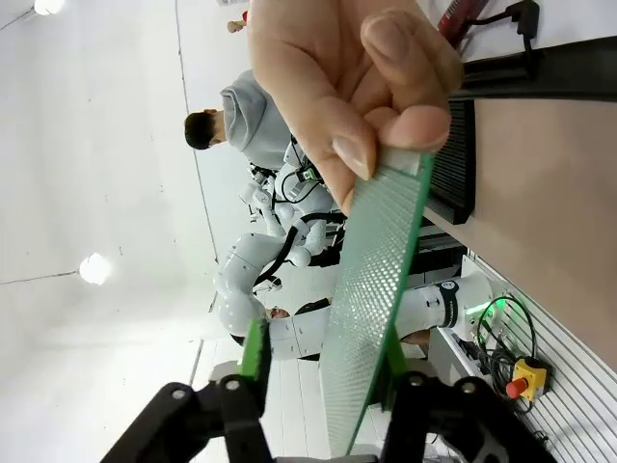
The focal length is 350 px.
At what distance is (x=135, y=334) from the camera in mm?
4313

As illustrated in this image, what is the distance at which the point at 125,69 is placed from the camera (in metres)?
4.063

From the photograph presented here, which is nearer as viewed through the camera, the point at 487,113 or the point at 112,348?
the point at 487,113

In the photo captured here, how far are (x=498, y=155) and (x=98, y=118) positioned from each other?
5.311 m

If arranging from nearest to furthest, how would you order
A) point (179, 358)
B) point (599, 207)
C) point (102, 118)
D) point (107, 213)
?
point (599, 207) < point (179, 358) < point (102, 118) < point (107, 213)

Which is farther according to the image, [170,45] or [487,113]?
[170,45]

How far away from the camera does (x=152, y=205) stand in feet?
16.236

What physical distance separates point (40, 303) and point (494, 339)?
642.5 centimetres

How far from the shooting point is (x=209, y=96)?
4.497 m

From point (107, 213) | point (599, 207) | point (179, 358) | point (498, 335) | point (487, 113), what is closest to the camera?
point (599, 207)

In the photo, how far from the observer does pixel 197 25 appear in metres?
4.016

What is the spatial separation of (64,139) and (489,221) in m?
5.636

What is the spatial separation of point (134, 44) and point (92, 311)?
4.185 metres

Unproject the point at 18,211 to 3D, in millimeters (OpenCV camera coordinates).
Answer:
(-4807, -444, 4289)

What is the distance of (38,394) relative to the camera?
3.236 metres

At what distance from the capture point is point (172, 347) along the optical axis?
4045 mm

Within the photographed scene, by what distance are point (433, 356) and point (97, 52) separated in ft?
17.754

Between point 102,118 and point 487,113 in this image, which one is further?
point 102,118

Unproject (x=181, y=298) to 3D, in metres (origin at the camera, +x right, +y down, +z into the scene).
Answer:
(-1.957, 0.918, 5.031)

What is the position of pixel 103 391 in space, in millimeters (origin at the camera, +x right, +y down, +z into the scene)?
(-2461, 1823, 3362)

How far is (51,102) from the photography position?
3.932m

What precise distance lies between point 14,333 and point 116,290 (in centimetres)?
205.0

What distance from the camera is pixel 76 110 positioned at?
13.449 ft
